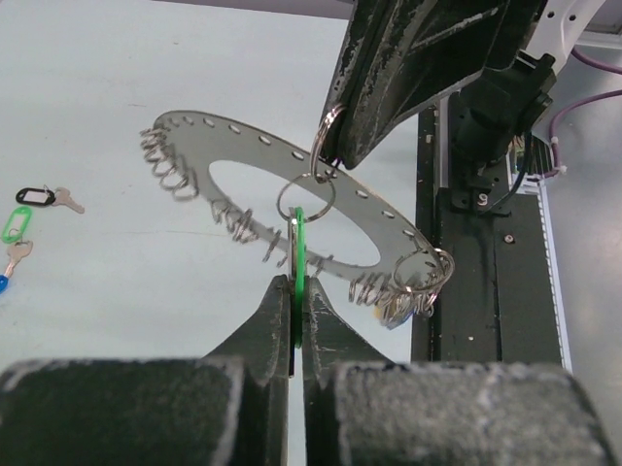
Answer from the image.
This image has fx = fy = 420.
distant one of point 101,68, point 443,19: Point 101,68.
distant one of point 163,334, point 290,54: Point 290,54.
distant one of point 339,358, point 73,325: Point 73,325.
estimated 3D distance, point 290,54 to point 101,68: 11 in.
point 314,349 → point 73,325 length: 16 in.
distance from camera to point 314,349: 3 in.
